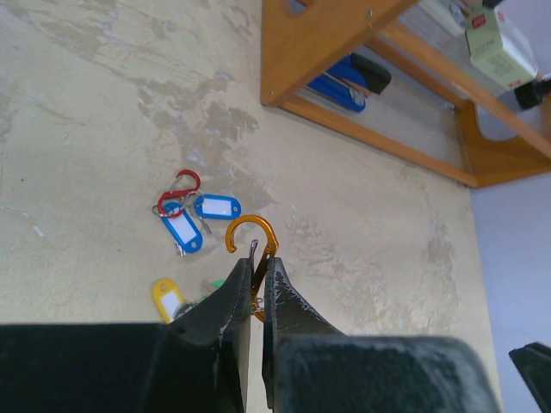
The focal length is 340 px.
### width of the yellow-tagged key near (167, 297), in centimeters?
2.1 cm

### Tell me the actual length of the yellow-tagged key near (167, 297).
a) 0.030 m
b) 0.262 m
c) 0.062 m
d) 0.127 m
a)

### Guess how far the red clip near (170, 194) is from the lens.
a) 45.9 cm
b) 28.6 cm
b)

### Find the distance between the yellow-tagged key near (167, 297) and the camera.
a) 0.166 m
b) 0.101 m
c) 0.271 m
c)

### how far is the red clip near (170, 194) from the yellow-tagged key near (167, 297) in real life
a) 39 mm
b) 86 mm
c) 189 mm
b)

